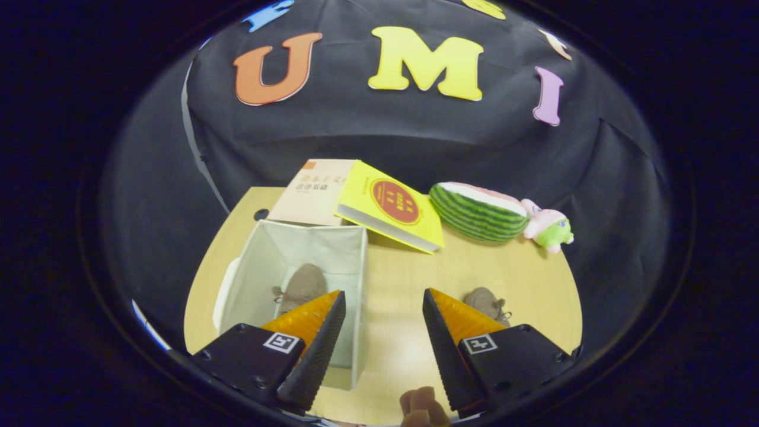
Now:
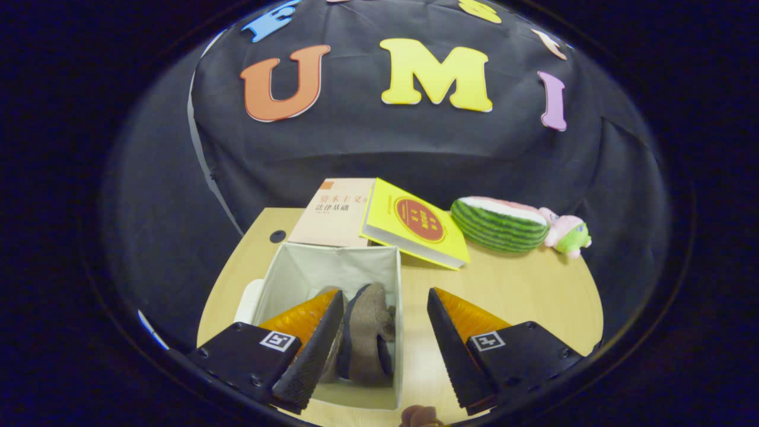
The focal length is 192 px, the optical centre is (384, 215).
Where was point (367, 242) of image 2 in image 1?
[341, 221]
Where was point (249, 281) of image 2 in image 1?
[231, 261]
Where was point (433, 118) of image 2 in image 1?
[419, 104]
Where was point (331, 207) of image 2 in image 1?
[311, 187]
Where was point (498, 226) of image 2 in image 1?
[474, 213]
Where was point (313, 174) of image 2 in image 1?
[298, 154]
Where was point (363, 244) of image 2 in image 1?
[337, 223]
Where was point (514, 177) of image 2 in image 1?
[499, 166]
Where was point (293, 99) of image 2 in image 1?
[281, 84]
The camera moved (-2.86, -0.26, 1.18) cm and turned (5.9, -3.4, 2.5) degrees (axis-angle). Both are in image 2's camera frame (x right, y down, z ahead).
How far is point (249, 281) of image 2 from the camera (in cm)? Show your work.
Same point in image 1: (231, 261)
Lens distortion: too large to triangulate
Depth ≈ 35.5 cm
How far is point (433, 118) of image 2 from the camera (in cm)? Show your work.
Same point in image 1: (419, 104)
Lens distortion: too large to triangulate
Depth ≈ 49.7 cm
